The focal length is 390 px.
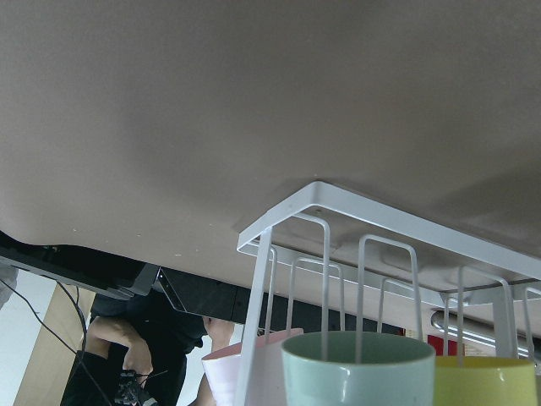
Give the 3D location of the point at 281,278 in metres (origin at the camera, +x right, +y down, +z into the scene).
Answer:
(0.013, 0.083, 0.441)

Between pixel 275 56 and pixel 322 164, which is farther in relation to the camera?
pixel 322 164

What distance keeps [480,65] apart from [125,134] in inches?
6.36

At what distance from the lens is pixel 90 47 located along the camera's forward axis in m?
0.148

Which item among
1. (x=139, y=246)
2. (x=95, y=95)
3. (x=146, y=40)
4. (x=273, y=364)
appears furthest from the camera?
(x=139, y=246)

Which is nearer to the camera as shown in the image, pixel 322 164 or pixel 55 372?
pixel 322 164

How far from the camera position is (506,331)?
12.34 inches

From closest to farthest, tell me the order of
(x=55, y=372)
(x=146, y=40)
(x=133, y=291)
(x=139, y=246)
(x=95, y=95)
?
(x=146, y=40)
(x=95, y=95)
(x=139, y=246)
(x=133, y=291)
(x=55, y=372)

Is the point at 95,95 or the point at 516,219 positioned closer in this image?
the point at 95,95

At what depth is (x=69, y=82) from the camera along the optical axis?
0.556 feet

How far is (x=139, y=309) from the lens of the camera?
141.2 cm

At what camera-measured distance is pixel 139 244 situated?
0.403 metres

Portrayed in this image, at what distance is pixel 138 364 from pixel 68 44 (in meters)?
1.383

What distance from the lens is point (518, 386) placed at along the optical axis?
0.196 meters

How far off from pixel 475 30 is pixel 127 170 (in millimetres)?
197

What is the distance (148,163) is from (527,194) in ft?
0.663

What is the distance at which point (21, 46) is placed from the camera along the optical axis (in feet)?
0.503

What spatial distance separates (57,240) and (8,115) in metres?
0.266

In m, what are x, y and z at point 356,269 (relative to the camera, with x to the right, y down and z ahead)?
(0.078, 0.059, 0.355)

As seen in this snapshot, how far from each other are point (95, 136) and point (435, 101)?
0.548 ft

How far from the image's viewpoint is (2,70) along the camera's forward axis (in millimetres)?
169

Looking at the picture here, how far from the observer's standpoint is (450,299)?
35.0cm

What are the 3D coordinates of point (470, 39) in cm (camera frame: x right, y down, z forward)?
(6.1, -5.0, 11.9)
